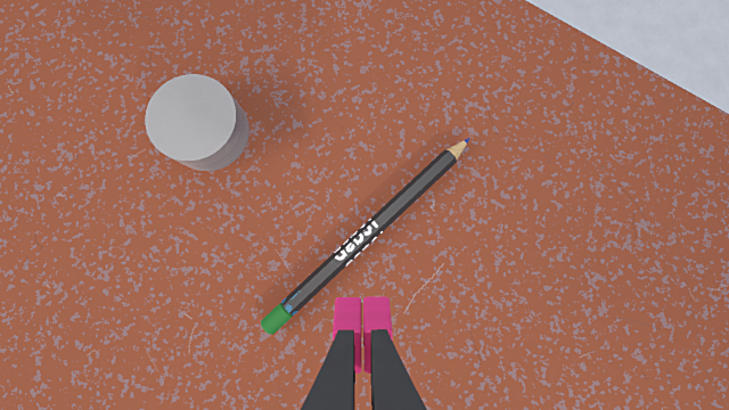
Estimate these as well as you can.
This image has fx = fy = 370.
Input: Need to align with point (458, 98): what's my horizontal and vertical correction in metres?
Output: 0.053 metres to the right; 0.050 metres up
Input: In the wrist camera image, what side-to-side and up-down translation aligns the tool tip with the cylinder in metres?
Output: 0.078 metres to the left; 0.045 metres up
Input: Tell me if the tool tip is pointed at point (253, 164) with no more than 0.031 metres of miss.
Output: No
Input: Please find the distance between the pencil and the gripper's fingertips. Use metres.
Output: 0.062 metres
